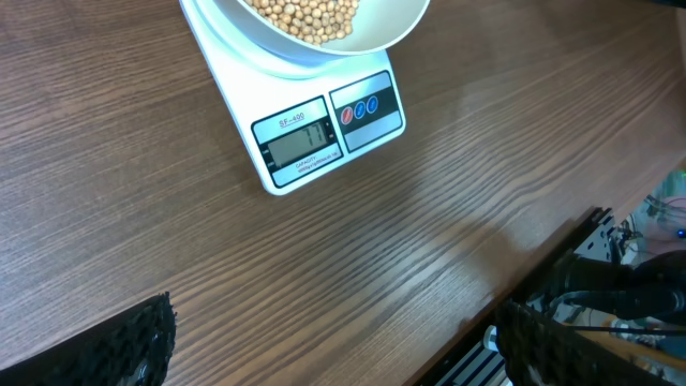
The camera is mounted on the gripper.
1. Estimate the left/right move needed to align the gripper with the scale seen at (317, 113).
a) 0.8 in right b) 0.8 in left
b
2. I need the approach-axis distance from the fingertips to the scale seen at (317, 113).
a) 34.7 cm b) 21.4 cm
b
